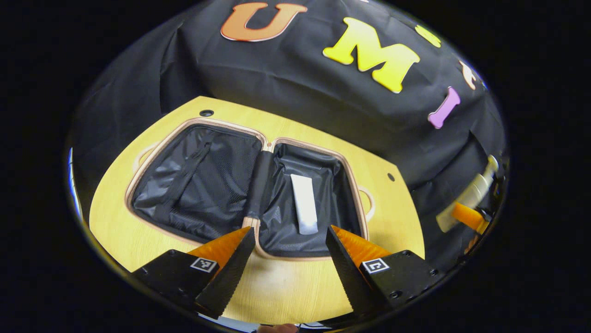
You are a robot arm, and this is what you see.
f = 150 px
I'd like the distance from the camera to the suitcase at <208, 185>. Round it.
22cm
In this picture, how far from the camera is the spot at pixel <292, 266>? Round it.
22cm
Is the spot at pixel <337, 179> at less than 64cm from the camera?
Yes
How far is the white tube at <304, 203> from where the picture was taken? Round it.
30cm
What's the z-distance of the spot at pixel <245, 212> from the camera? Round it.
20cm
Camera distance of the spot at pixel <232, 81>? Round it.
43cm
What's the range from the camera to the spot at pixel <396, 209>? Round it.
43cm
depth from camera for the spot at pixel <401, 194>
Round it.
51cm
